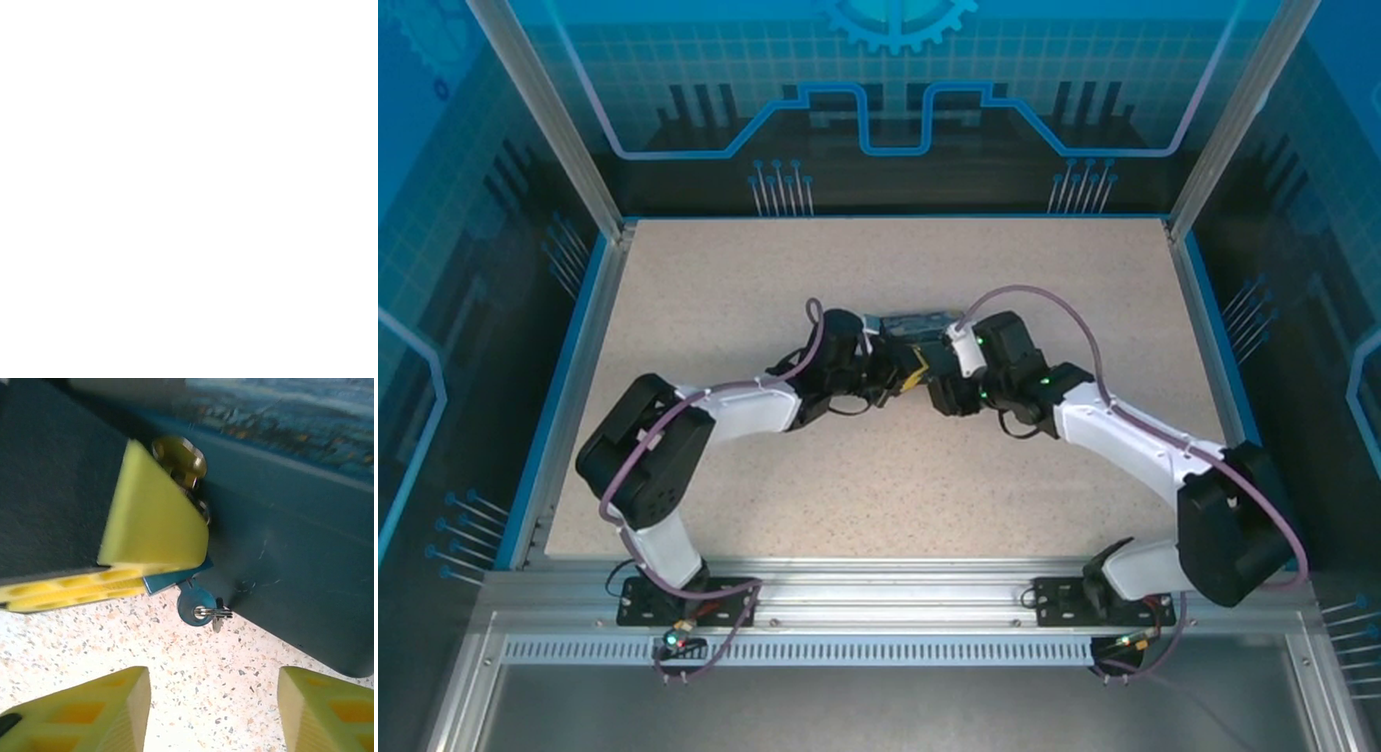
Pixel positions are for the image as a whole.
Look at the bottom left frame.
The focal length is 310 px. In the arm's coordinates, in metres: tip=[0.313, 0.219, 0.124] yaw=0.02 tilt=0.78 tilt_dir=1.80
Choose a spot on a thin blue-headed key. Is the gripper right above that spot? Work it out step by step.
Thin blue-headed key: pixel (194, 605)
Spot straight below the gripper: (247, 670)
Error right in the picture ≈ -0.007 m
Error up in the picture ≈ 0.025 m
Picture right, in the arm's axes = (cos(yaw), sin(yaw)) = (cos(0.02), sin(0.02)) = (1.000, 0.020)
Picture up, in the arm's axes = (-sin(yaw), cos(yaw)) = (-0.020, 1.000)
Move = error right × picture right + error up × picture up = -0.007 × (1.000, 0.020) + 0.025 × (-0.020, 1.000) = (-0.007, 0.025) m
New position = tip + move = (0.313, 0.219) + (-0.007, 0.025) = (0.306, 0.244) m
Distance to move = √((-0.007)² + 0.025²) = 0.026 m
Lined up (within 0.02 m)? 0.026 ≥ 0.02, so no
